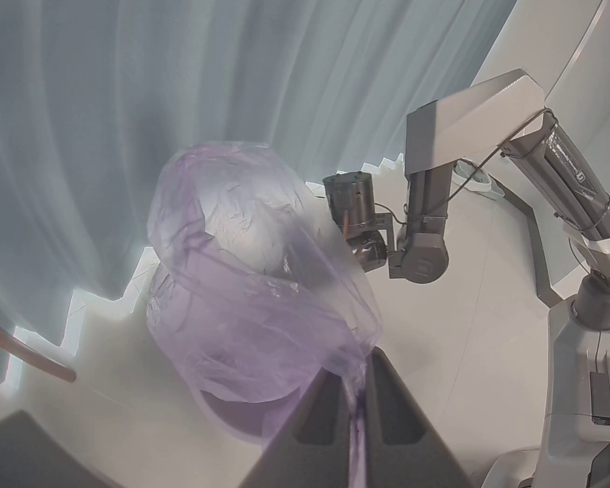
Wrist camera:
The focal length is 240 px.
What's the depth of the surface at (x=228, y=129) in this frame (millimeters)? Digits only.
507
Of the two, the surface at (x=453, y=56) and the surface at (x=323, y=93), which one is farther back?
surface at (x=453, y=56)
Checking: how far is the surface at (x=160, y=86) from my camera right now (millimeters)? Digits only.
314
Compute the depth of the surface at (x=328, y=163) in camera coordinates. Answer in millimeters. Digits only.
840
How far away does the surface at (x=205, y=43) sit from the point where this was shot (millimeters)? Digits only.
318
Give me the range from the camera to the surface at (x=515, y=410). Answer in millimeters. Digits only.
483
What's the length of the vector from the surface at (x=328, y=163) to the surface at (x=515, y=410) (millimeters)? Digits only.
1037
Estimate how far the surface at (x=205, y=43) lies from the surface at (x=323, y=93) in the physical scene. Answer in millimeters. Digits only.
338
